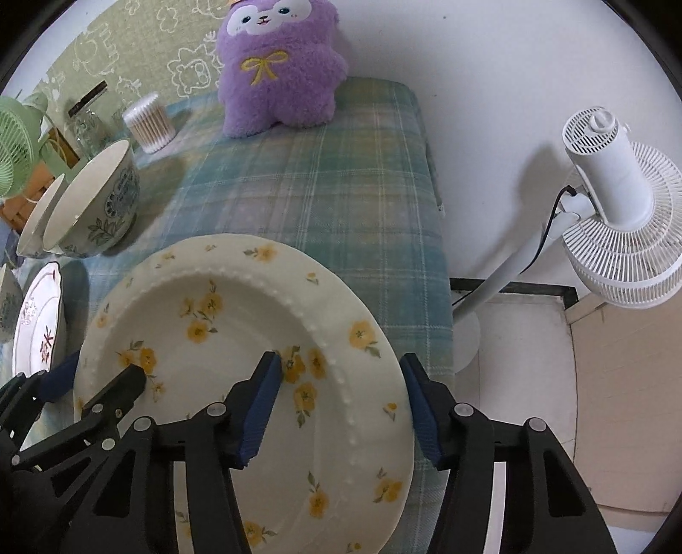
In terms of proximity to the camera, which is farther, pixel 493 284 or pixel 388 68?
pixel 493 284

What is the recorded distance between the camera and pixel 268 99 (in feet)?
0.62

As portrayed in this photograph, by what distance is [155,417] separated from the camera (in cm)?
11.6

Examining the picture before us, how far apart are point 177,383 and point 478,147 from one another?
0.51 m

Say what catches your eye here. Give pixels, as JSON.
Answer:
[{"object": "white floor fan", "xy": [617, 204]}]

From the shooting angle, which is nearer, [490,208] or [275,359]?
[275,359]

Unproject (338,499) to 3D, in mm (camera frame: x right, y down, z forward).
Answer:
(0, 82, 80)

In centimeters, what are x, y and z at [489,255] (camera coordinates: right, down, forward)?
(42.6, -10.6, 65.6)

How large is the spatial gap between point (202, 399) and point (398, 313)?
0.392ft

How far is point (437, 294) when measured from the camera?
5.64 inches

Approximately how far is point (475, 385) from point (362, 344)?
0.87 meters

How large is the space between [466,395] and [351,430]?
85.1cm

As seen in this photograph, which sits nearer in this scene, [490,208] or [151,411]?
[151,411]

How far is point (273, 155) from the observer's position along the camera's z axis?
204mm

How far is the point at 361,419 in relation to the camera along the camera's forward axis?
91mm

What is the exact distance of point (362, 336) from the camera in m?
0.10

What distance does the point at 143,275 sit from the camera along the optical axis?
4.96 inches

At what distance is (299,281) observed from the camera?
118 mm
